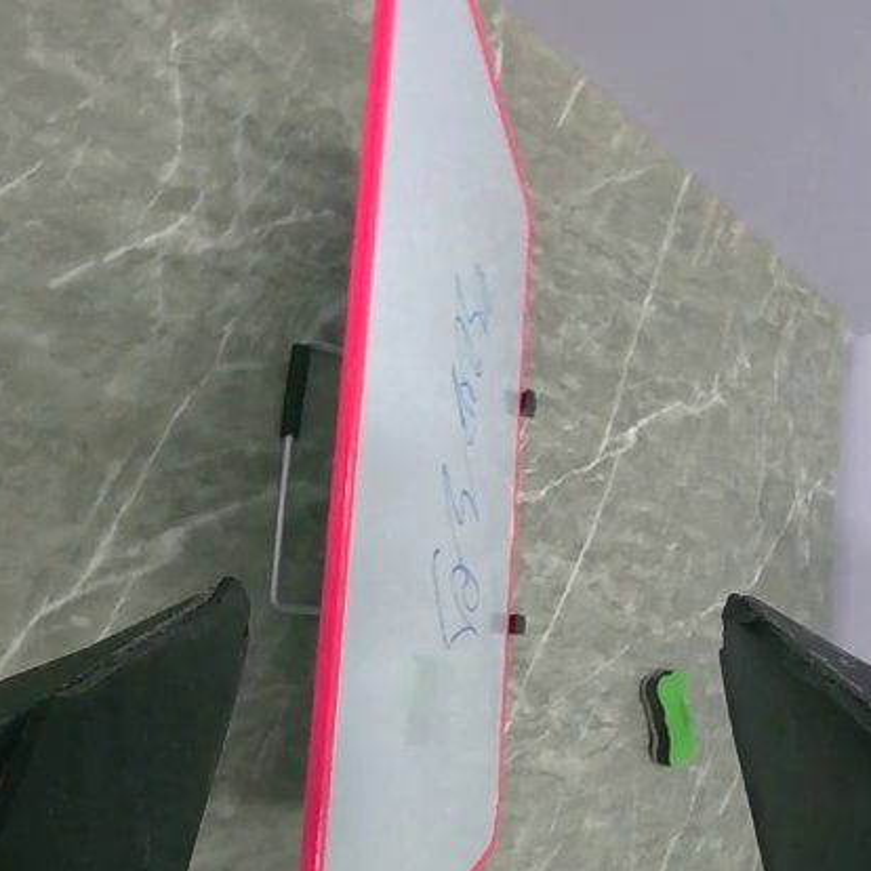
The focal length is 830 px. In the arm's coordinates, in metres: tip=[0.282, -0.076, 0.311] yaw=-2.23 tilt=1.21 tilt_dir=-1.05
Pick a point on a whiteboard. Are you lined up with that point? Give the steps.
Whiteboard: pixel (413, 642)
Spot straight below the gripper: (17, 623)
Error right in the picture ≈ 0.097 m
Error up in the picture ≈ -0.006 m
Picture right, in the arm's axes = (cos(yaw), sin(yaw)) = (cos(-2.23), sin(-2.23)) = (-0.612, -0.790)
Picture up, in the arm's axes = (-sin(yaw), cos(yaw)) = (0.790, -0.612)
Move = error right * picture right + error up * picture up = 0.097 * (-0.612, -0.790) + (-0.006) * (0.790, -0.612) = (-0.064, -0.073) m
Target = tip + move = (0.282, -0.076) + (-0.064, -0.073) = (0.218, -0.149) m
Distance to move = sqrt((-0.064)^2 + (-0.073)^2) = 0.097 m
Lined up (within 0.02 m)? 0.097 >= 0.02, so no
